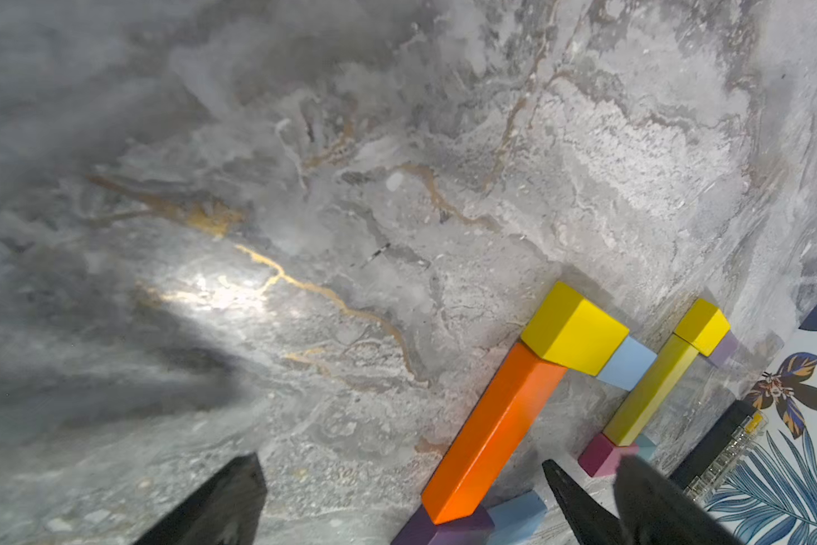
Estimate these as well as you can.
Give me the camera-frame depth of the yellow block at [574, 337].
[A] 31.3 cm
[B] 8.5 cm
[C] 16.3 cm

[C] 16.3 cm

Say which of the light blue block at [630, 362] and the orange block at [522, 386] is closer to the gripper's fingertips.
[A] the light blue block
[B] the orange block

[B] the orange block

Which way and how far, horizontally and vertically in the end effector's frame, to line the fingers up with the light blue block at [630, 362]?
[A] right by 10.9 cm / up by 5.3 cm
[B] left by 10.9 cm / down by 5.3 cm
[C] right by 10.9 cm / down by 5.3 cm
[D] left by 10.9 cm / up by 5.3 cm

[C] right by 10.9 cm / down by 5.3 cm

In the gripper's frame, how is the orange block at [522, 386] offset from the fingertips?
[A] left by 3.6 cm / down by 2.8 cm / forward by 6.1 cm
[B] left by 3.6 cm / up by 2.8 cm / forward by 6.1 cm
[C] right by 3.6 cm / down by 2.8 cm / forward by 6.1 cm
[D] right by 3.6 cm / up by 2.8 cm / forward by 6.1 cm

[C] right by 3.6 cm / down by 2.8 cm / forward by 6.1 cm

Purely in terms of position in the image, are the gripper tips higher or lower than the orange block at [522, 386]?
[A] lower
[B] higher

[A] lower

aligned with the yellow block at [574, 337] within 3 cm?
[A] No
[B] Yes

[A] No

